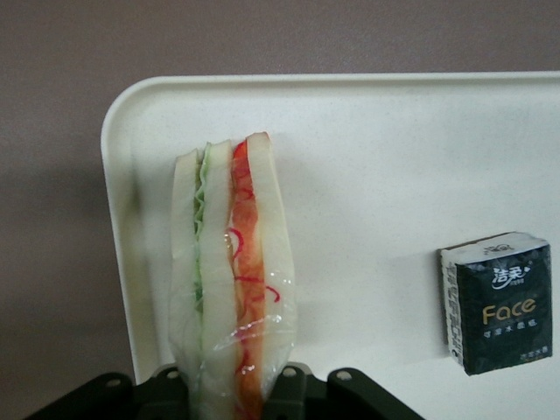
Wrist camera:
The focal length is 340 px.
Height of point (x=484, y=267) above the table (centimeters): 2.6
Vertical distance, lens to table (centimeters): 19.2
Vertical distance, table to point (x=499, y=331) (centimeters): 2.8
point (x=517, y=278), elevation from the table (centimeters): 2.7
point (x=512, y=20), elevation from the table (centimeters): 0.0
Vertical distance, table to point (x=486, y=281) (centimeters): 2.7
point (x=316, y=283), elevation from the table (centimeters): 0.0
